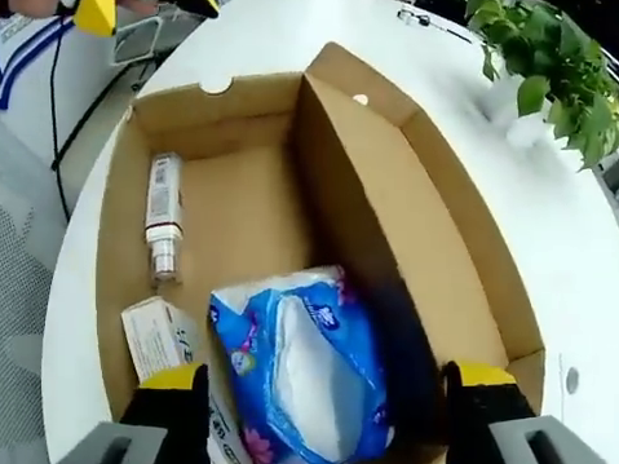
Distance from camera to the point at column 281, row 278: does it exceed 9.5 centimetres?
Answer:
yes
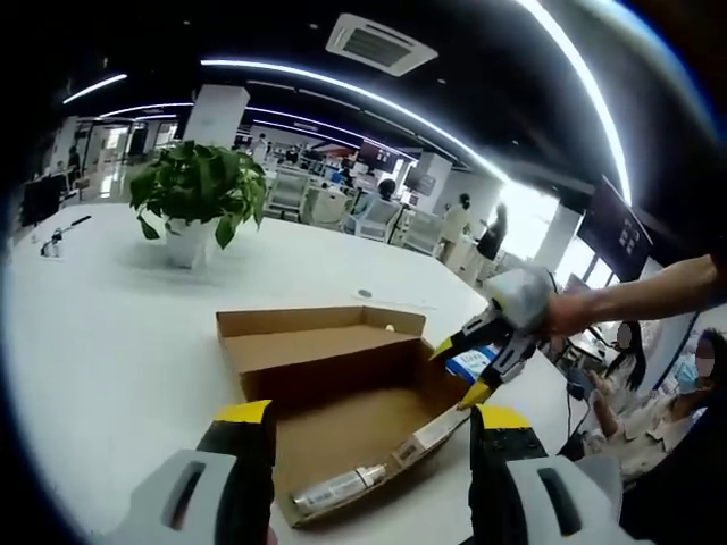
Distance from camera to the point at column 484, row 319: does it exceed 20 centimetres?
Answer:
yes
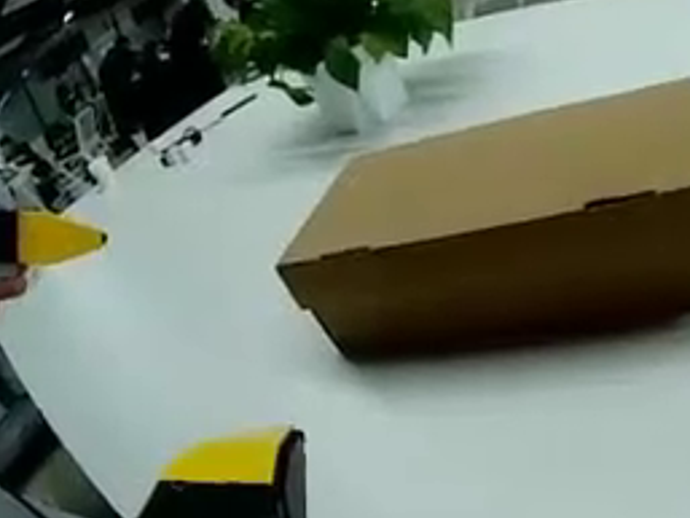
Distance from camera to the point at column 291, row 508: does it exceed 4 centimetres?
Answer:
yes
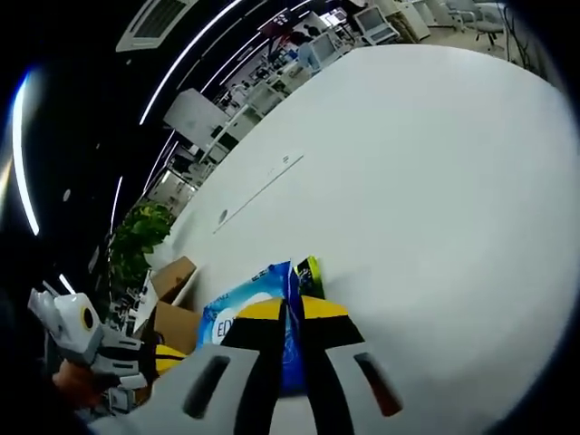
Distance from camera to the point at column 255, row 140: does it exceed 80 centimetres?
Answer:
no
